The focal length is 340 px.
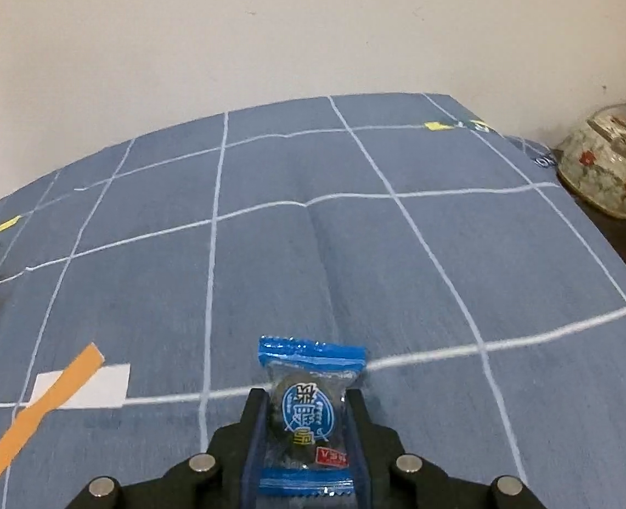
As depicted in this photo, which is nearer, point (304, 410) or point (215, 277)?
point (304, 410)

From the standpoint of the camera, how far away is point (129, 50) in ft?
1.031

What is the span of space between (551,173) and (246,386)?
0.484 m

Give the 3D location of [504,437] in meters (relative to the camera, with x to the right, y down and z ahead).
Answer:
(0.079, 0.070, 0.105)

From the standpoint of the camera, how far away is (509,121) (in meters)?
0.434

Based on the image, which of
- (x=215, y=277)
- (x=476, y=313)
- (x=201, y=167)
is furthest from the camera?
(x=201, y=167)

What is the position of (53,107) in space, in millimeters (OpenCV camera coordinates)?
(-344, -221, 327)

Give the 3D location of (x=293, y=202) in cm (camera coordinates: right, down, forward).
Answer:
(-1.3, -3.6, 23.0)

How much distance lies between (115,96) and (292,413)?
17.11 inches

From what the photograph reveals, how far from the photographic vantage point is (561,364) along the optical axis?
12.4 centimetres

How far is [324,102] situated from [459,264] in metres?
0.288

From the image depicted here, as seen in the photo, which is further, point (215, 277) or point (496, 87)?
point (496, 87)

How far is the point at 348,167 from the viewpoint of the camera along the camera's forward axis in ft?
0.858

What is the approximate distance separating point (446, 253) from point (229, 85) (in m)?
0.335

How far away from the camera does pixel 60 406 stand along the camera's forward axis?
0.127 m

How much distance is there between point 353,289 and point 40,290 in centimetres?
23.0

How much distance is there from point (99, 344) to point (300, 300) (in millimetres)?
116

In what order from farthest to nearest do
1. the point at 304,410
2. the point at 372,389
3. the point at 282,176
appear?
1. the point at 282,176
2. the point at 372,389
3. the point at 304,410

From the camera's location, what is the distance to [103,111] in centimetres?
35.6

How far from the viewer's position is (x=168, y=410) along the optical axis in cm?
12.6

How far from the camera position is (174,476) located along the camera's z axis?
0.062 meters

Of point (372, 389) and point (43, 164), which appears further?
point (43, 164)

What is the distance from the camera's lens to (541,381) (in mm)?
120
